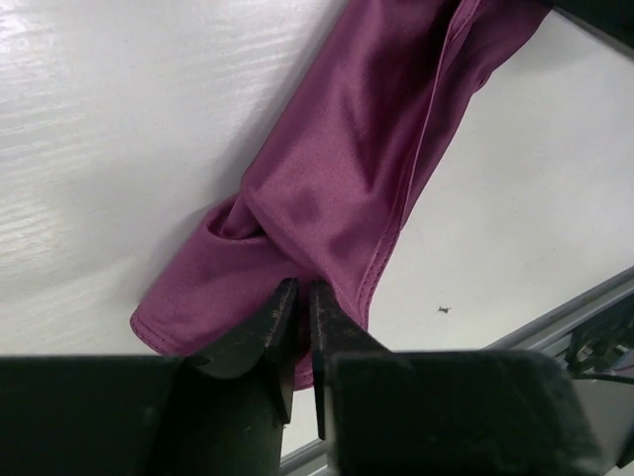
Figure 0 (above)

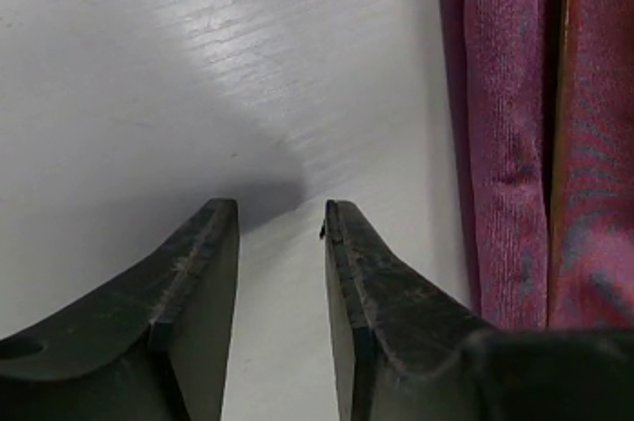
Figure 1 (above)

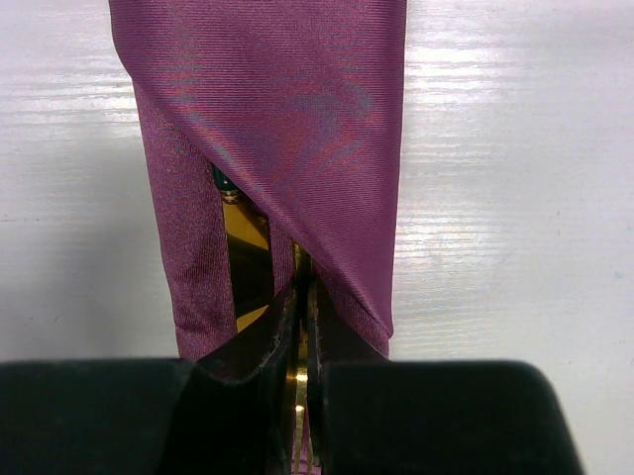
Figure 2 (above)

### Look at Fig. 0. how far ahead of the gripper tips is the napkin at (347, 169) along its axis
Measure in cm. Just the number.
4.9

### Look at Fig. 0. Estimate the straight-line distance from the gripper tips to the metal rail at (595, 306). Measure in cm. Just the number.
39.1

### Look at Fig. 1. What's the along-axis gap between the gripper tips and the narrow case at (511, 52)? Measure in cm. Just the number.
2.5

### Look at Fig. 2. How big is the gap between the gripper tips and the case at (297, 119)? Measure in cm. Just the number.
6.3

